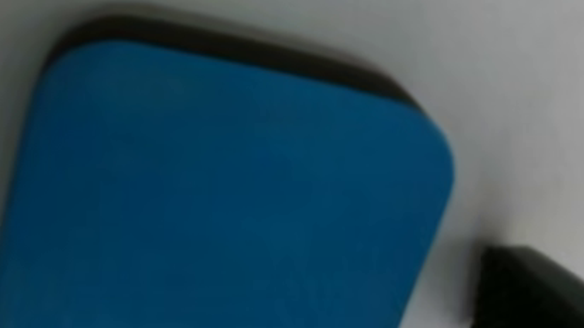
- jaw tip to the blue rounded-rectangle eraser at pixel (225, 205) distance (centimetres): 2.2
